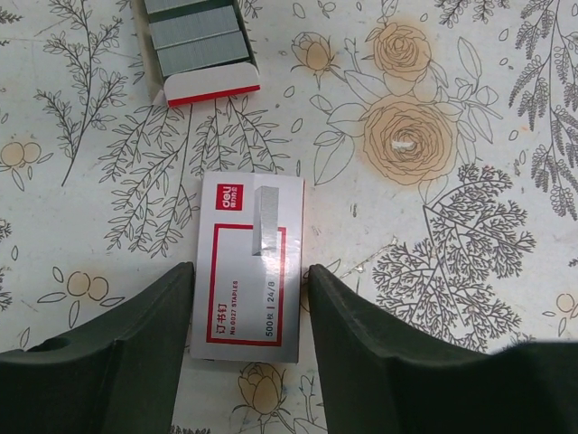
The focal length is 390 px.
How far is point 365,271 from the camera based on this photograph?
157 mm

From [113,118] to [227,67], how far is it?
0.172ft

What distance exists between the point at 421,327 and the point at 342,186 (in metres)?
0.063

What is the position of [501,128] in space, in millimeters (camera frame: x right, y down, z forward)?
(91, -38, 174)

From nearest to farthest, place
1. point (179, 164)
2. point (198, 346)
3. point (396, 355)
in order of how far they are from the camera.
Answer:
point (396, 355) < point (198, 346) < point (179, 164)

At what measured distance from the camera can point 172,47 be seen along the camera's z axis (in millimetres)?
155

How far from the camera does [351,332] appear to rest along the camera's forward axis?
0.089 meters

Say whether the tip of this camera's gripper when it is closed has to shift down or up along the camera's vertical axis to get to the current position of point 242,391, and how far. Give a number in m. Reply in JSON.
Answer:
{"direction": "down", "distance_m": 0.045}

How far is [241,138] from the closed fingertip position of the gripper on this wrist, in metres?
0.055

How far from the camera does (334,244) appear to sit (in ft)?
0.516

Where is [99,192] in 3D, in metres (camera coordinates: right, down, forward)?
(-0.076, -0.010, 0.151)

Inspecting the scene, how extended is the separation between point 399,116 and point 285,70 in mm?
52

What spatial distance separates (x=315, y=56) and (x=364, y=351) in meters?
0.133

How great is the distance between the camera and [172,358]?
115mm

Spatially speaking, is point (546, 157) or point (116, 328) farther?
point (546, 157)

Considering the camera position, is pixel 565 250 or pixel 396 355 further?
pixel 565 250

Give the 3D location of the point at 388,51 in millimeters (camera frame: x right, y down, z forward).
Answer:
(44, -73, 175)

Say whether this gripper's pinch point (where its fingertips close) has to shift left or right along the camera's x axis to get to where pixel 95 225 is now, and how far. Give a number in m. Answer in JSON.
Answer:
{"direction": "left", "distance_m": 0.062}

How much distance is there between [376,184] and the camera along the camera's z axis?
6.44 inches

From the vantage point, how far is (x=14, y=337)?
0.137 metres

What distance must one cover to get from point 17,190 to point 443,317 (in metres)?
0.177

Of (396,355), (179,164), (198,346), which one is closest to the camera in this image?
(396,355)

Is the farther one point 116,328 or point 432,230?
point 432,230

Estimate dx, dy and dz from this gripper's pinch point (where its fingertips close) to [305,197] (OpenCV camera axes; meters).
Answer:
(0.021, -0.028, 0.011)

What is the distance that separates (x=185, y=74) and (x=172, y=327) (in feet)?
0.310

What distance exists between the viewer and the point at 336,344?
0.349ft

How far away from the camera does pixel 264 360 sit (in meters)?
0.135
